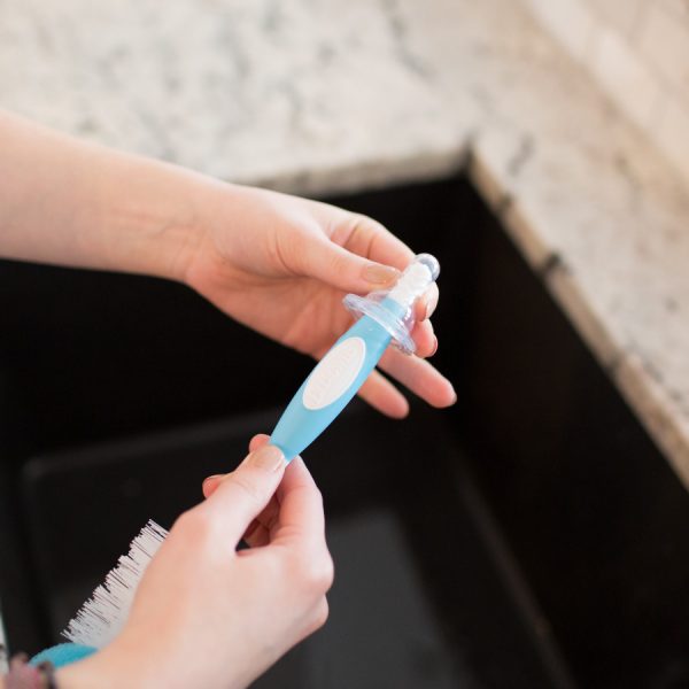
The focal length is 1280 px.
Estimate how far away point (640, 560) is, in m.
0.787
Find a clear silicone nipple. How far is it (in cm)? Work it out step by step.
Pixel: (397, 301)
Edge pixels: (378, 323), (435, 258)
Apparent size = sqrt((435 - 378)^2 + (323 - 258)^2) = 86 px
True size: about 4.3 cm
Distance from the camera = focal length * true size / apparent size = 1280 * 4.3 / 86 = 64.0 cm
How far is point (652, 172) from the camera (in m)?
0.865
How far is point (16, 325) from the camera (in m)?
0.883
